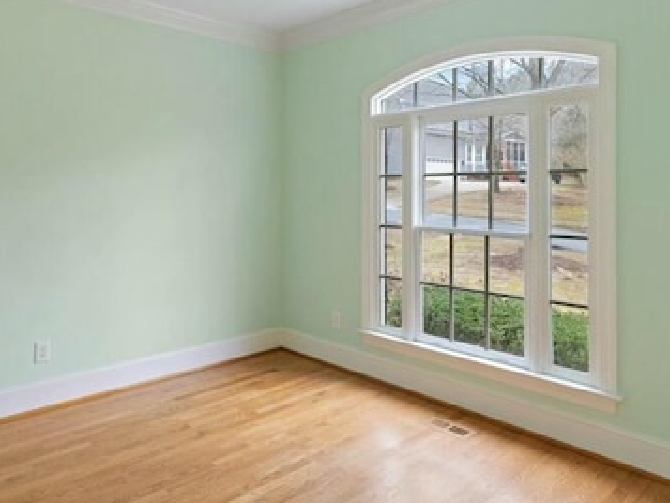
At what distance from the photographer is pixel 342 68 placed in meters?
4.03

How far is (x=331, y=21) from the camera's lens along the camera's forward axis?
13.1 feet

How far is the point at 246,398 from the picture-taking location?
3609 mm

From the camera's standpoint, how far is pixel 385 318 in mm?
4045

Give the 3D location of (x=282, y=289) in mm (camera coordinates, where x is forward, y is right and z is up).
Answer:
(4724, -480, -320)

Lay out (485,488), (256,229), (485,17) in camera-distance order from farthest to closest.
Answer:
(256,229), (485,17), (485,488)

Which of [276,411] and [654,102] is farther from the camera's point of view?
[276,411]

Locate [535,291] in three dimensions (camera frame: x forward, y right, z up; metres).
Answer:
(3.20, 1.12, -0.21)

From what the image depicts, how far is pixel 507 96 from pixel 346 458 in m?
2.22

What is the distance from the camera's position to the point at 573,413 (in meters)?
3.09

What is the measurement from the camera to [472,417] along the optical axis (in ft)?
11.3

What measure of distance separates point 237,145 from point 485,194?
1.99m

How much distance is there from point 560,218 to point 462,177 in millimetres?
666

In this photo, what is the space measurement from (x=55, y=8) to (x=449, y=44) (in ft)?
8.30

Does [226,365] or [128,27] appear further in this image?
[226,365]

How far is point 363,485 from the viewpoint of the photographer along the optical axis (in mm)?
2648

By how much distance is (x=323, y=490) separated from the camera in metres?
2.58

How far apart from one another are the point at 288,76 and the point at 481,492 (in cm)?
335

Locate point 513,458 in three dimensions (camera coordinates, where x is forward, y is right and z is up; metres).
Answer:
(2.96, 0.89, -1.04)

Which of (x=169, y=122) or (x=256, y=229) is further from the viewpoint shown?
(x=256, y=229)

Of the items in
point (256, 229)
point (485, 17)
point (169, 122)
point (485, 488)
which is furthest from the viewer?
point (256, 229)

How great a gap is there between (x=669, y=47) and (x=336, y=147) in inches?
86.5

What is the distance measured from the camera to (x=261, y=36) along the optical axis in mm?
4283
